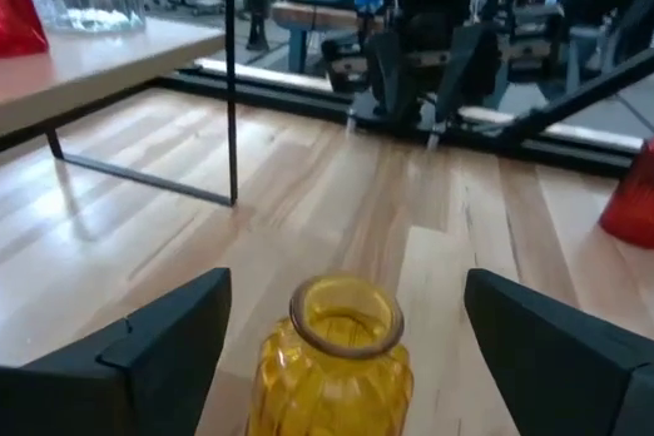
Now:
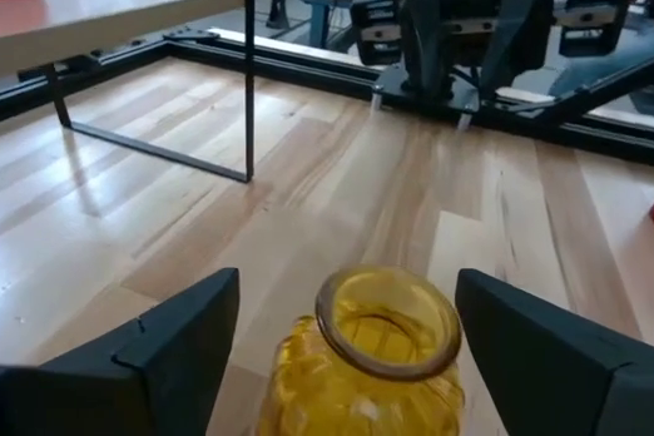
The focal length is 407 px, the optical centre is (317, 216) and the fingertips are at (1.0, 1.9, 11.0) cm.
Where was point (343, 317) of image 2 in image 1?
[313, 316]
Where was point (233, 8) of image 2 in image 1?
[216, 51]
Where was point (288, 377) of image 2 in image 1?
[270, 367]
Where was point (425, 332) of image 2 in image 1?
[377, 325]
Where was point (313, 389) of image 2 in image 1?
[291, 373]
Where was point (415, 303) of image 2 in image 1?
[369, 303]
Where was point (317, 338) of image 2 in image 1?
[293, 335]
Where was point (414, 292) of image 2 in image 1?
[368, 295]
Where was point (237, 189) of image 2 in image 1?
[222, 212]
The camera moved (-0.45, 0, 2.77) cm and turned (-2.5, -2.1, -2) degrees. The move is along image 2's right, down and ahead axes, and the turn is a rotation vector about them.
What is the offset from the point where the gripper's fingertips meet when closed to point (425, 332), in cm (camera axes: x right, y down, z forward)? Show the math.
Match in image 1: (377, 325)
Lens distortion: small
With the camera's turn undone = (377, 325) rotated by (2.5, 2.1, 2) degrees = (388, 309)
Shift in x = 388 - 425 = -37 px
Pixels from centre = 388 - 317 = 71 px
Depth = (focal length * move right - pixels from centre * move ahead) / shift = (407 * (-0.45) - 71 * 2.77) / (-37) = (-183.15 - 196.67) / (-37) = -379.82 / (-37) = 10.3 cm
Right of the camera = (x - centre x) * depth / focal length = (425 - 317) * 10.3 / 407 = 2.7 cm
Down from the camera = (y - centre y) * depth / focal length = (332 - 216) * 10.3 / 407 = 2.9 cm
From the fingertips = (right, down, depth) - fingertips = (2.7, 2.9, 10.3) - (1.0, 1.9, 11.0) = (1.7, 1.0, -0.7) cm
Would closing now pinch that exact spot? yes
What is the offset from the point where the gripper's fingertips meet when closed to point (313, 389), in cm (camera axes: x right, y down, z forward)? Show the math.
Match in image 1: (291, 373)
Lens distortion: small
With the camera's turn undone = (291, 373) rotated by (2.5, 2.1, 2) degrees = (301, 352)
Shift in y = 352 - 389 = -37 px
Pixels from centre = 352 - 216 = 136 px
Depth = (focal length * move down - pixels from centre * move ahead) / shift = (407 * 0 - 136 * 2.77) / (-37) = (0 - 376.72) / (-37) = -376.72 / (-37) = 10.2 cm
Right of the camera = (x - centre x) * depth / focal length = (313 - 317) * 10.2 / 407 = -0.1 cm
Down from the camera = (y - centre y) * depth / focal length = (389 - 216) * 10.2 / 407 = 4.3 cm
From the fingertips = (right, down, depth) - fingertips = (-0.1, 4.3, 10.2) - (1.0, 1.9, 11.0) = (-1.1, 2.4, -0.8) cm
Would closing now pinch that exact spot? no
